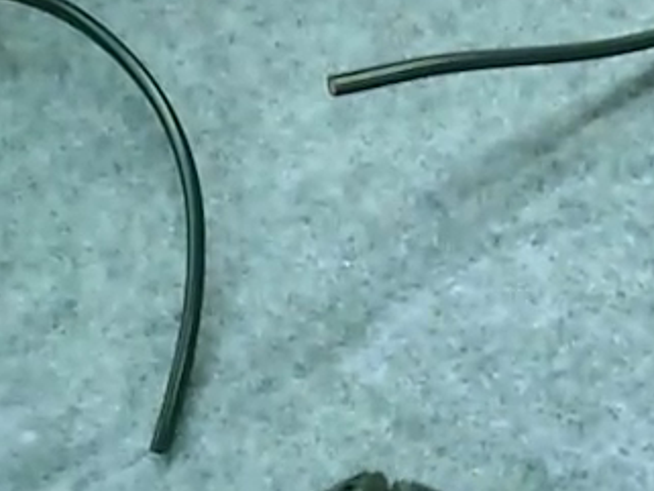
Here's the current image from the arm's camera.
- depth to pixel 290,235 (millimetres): 193
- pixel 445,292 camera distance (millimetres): 176
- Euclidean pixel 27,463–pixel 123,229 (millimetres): 52
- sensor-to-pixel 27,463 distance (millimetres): 192
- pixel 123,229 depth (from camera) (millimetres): 208
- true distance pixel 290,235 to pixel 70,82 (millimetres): 72
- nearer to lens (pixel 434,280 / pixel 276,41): pixel 434,280
